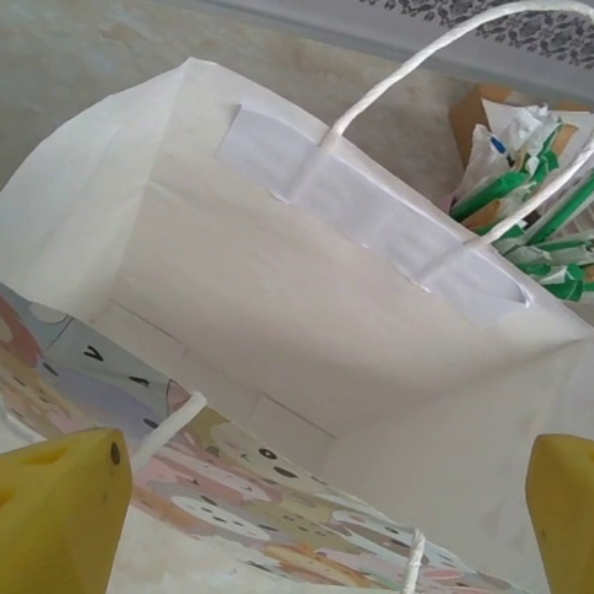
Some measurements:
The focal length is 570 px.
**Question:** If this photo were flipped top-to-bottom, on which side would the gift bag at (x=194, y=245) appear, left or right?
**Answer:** left

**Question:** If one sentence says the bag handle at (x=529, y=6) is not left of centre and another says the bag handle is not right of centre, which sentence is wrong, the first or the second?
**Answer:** the second

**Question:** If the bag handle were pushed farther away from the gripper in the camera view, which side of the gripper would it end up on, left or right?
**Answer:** right

